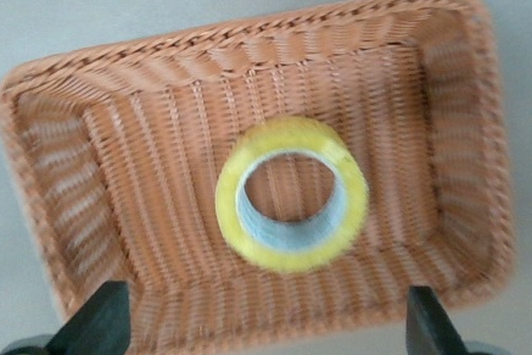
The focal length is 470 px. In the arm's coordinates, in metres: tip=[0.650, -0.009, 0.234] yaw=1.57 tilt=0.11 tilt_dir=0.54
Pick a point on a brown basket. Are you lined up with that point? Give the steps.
Brown basket: at (121, 133)
Where the gripper would land: (271, 157)
Error right in the image ≈ -0.120 m
Error up in the image ≈ 0.024 m
Image right, in the arm's axes = (cos(yaw), sin(yaw)) = (cos(1.57), sin(1.57)) = (0.001, 1.000)
Image up, in the arm's axes = (-sin(yaw), cos(yaw)) = (-1.000, 0.001)
Move = error right * image right + error up * image up = -0.120 * (0.001, 1.000) + 0.024 * (-1.000, 0.001) = (-0.024, -0.120) m
Target = tip + move = (0.650, -0.009) + (-0.024, -0.120) = (0.626, -0.129) m
Length of the move = sqrt((-0.024)^2 + (-0.120)^2) = 0.122 m
Lined up (within 0.02 m)? 0.122 >= 0.02, so no
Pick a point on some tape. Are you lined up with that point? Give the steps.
Tape: at (284, 247)
Where the gripper would land: (271, 157)
Error right in the image ≈ 0.009 m
Error up in the image ≈ -0.062 m
Image right, in the arm's axes = (cos(yaw), sin(yaw)) = (cos(1.57), sin(1.57)) = (0.001, 1.000)
Image up, in the arm's axes = (-sin(yaw), cos(yaw)) = (-1.000, 0.001)
Move = error right * image right + error up * image up = 0.009 * (0.001, 1.000) + (-0.062) * (-1.000, 0.001) = (0.062, 0.009) m
Target = tip + move = (0.650, -0.009) + (0.062, 0.009) = (0.712, 0.000) m
Length of the move = sqrt(0.062^2 + 0.009^2) = 0.063 m
Lined up (within 0.02 m)? 0.063 >= 0.02, so no
